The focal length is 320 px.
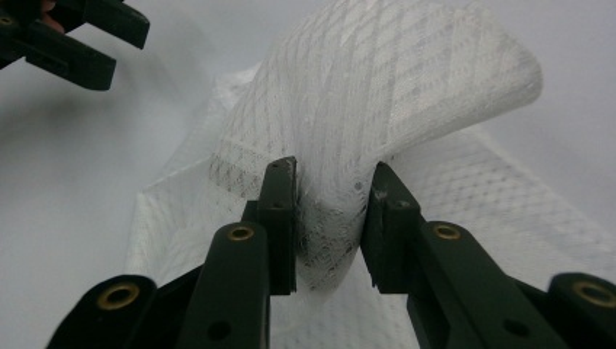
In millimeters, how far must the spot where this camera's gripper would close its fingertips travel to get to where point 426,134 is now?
37

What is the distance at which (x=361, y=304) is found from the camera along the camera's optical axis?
0.158 metres

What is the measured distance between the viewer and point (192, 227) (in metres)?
0.191

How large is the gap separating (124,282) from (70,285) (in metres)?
0.185

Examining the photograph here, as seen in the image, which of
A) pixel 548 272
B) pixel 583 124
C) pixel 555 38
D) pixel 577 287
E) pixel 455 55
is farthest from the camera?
pixel 555 38

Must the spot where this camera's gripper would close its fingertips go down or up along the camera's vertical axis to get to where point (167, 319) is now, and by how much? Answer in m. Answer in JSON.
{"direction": "down", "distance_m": 0.022}

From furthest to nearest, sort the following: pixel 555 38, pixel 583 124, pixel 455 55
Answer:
pixel 555 38, pixel 583 124, pixel 455 55

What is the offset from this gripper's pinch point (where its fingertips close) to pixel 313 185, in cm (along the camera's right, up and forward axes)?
(-0.7, 0.3, -1.3)

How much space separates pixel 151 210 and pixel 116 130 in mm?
88

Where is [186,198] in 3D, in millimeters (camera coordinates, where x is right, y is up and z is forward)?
(-80, -16, 208)

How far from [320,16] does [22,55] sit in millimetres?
157

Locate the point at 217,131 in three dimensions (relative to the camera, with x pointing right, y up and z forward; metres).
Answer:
(-0.065, 0.031, 0.229)

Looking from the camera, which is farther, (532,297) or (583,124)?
(583,124)

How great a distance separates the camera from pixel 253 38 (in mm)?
271

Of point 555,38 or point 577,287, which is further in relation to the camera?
point 555,38

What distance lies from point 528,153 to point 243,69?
207mm

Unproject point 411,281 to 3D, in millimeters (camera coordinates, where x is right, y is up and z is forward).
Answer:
(25, -26, 76)

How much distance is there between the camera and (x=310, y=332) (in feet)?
0.514

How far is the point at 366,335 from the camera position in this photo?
0.496ft

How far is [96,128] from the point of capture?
0.845ft

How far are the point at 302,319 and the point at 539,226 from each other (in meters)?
0.128

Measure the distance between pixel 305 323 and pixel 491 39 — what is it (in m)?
0.144

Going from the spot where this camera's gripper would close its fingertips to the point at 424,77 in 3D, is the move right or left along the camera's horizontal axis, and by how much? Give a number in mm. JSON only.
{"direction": "right", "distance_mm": 26}

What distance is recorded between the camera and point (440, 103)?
0.091 metres

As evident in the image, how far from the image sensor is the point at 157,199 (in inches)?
8.33

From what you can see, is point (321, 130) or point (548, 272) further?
point (548, 272)

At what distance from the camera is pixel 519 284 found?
0.063 metres
